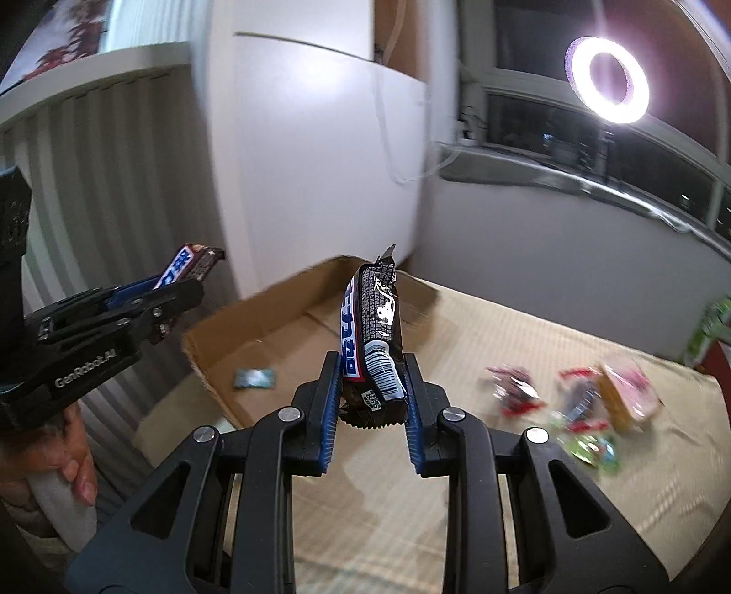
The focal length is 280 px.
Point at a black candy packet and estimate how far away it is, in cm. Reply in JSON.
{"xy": [374, 392], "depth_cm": 9.4}
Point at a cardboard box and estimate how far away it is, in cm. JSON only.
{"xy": [285, 328], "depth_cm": 35.7}
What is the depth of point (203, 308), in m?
0.423
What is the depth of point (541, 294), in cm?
74.5
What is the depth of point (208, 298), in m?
0.409
